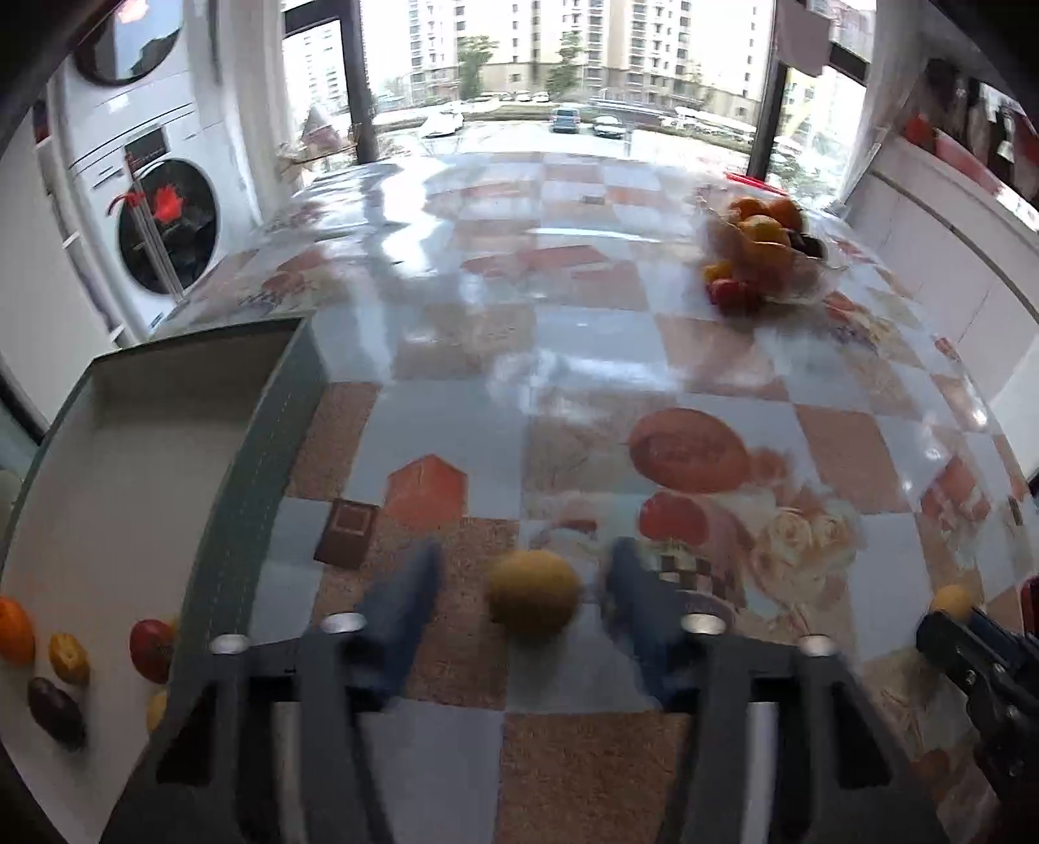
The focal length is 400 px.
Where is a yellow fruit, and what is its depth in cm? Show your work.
Position in the image: (532, 587)
Opposite edges: (486, 593), (580, 593)
Size in the image = 580 − 486 = 94 px
Actual size ≈ 2.5 cm
Depth = focal length × actual size / size in the image = 400 × 2.5 / 94 = 10.6 cm
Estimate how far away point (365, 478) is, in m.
0.144
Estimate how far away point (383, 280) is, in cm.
23.1
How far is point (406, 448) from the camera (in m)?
0.153
